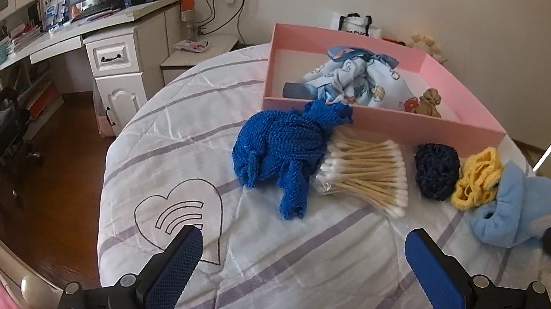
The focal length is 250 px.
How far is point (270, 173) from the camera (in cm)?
17.2
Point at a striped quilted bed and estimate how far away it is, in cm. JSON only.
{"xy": [302, 296], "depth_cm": 13.1}
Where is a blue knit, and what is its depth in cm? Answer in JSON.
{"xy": [279, 149], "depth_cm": 16.5}
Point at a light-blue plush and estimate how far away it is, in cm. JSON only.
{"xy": [511, 211], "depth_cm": 14.2}
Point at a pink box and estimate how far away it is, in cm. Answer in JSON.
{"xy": [383, 118], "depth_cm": 20.3}
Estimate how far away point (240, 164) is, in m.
0.177
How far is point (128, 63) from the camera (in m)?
0.866
